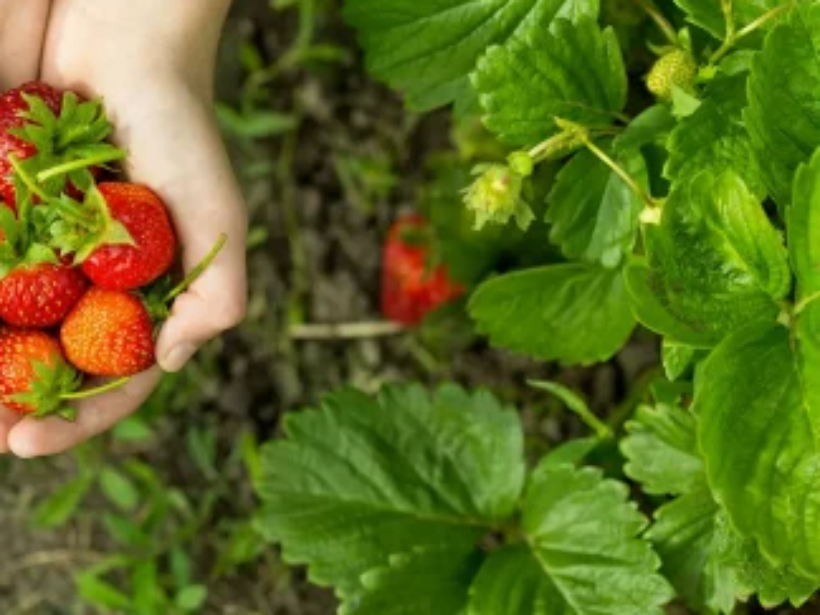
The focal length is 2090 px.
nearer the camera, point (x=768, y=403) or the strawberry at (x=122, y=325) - Point (x=768, y=403)
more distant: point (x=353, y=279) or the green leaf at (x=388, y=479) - Point (x=353, y=279)
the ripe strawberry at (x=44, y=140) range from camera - 0.549 meters
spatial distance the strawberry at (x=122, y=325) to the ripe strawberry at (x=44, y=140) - 0.053 meters
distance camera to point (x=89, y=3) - 0.610 meters
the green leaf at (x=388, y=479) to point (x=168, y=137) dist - 0.115 meters
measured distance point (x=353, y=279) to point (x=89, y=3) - 0.168 meters
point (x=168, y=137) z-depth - 0.574 meters
